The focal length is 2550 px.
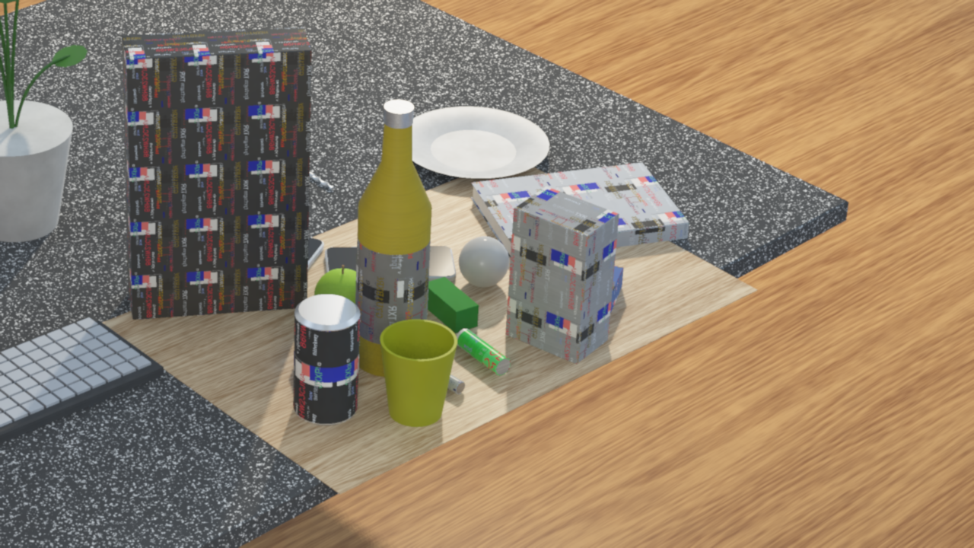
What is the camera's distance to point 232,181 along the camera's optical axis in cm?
269.5

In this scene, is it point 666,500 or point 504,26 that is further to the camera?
point 504,26

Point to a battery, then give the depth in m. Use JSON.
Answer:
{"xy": [483, 352], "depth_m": 2.706}

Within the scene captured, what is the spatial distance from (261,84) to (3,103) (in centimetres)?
41.8

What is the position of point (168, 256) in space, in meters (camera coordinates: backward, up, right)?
(-2.726, 0.018, -0.340)

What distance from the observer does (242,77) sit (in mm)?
2634

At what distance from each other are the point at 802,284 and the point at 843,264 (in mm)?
100

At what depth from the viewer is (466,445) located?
11.932 feet

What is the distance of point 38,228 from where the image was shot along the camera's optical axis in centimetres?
288.7

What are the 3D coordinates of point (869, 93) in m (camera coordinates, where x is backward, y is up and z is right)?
(-4.660, 0.329, 0.698)

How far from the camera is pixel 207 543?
2432 millimetres

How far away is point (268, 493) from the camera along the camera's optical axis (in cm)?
250.2

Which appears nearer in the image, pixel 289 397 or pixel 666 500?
pixel 289 397

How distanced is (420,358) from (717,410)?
118.8 cm

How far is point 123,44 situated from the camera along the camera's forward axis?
2.625 meters

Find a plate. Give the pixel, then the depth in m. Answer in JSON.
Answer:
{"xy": [477, 142], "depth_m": 3.137}

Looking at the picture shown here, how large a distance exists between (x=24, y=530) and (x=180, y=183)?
1.443ft

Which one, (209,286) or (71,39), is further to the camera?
(71,39)

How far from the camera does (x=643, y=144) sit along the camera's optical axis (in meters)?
3.165
